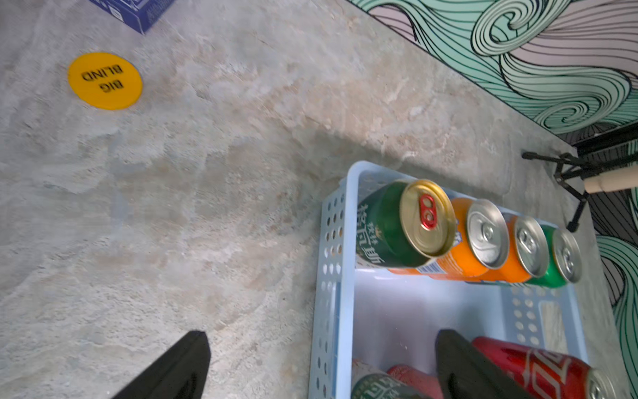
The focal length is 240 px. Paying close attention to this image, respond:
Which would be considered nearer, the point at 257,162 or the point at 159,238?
the point at 159,238

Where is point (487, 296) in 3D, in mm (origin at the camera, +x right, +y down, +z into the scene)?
(250, 135, 345)

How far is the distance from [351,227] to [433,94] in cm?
34.7

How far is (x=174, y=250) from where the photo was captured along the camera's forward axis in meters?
0.201

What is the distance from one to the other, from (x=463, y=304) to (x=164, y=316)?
35.4 cm

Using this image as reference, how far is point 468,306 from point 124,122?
44.2 centimetres

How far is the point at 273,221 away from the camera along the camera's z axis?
0.792ft

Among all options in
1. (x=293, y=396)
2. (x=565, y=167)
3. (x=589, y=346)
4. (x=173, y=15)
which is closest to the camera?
(x=293, y=396)

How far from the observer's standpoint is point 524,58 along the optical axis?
1.539 feet

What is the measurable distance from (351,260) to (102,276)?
188mm

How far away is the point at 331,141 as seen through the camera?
296mm

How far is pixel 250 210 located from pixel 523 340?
40.5cm

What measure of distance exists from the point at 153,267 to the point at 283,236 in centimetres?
11.1

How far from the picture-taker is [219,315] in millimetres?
202

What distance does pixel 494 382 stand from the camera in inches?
2.51

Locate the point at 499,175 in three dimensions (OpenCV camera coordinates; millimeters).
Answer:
(343, -42, 447)

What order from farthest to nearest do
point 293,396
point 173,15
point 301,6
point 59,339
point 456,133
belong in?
point 456,133 > point 301,6 > point 173,15 > point 293,396 > point 59,339

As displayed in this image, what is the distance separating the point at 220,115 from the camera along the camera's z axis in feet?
0.802

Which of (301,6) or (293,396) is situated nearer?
(293,396)

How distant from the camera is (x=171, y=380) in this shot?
7.0cm

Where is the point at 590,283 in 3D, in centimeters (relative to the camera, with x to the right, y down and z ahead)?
(60.4, 17.4, 51.3)

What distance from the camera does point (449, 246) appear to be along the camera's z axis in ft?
0.563

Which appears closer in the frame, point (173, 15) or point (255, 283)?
point (255, 283)
